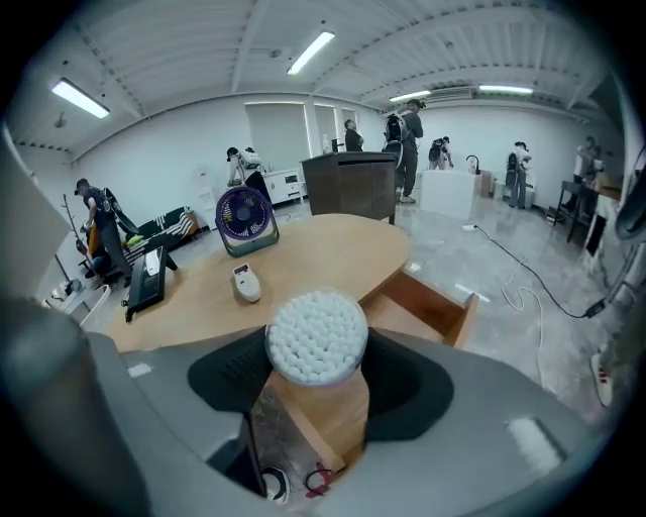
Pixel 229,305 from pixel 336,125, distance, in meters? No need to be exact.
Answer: Somewhere around 4.93 meters.
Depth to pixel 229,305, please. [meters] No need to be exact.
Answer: Depth: 0.24 meters.
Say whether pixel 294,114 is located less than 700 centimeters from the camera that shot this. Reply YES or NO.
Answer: YES
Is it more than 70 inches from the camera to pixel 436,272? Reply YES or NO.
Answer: NO
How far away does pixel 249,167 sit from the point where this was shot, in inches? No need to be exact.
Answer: It's roughly 83 inches from the lens.
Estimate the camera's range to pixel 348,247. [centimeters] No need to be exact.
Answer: About 36 centimeters.
